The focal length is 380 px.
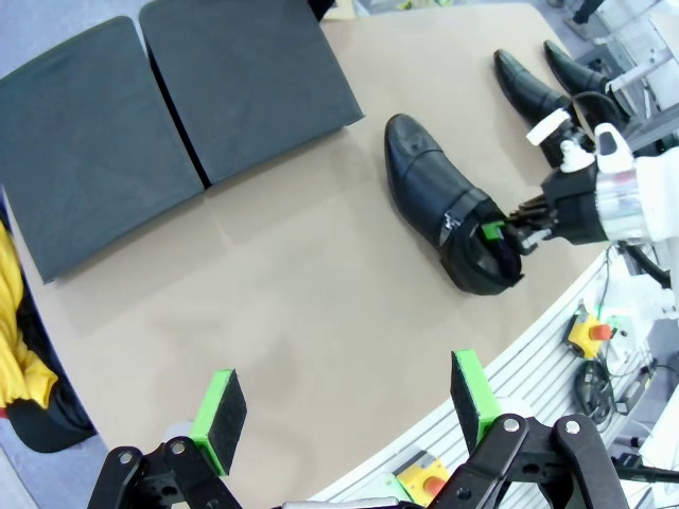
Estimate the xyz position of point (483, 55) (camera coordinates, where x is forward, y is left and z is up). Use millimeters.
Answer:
(654, -281, 406)

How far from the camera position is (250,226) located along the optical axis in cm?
46.8

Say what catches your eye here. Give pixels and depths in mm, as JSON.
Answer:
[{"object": "stand", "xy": [245, 86], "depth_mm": 411}]

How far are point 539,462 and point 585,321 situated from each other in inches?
32.02

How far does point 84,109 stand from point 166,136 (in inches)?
4.14

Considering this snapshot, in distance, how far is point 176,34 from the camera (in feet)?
1.212

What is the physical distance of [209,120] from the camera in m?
0.398

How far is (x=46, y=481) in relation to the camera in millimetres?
984

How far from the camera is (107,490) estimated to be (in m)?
0.073

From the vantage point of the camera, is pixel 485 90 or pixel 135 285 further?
pixel 485 90

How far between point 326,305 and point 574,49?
10.093 ft

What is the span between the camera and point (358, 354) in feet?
1.575

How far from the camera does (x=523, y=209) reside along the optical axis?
42.9 cm

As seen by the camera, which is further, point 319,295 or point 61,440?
point 61,440

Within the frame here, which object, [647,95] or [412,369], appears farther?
[647,95]

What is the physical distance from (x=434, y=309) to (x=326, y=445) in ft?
0.772

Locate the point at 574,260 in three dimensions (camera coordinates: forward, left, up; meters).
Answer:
(0.630, -0.435, 0.000)

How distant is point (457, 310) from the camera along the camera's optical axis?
534 mm
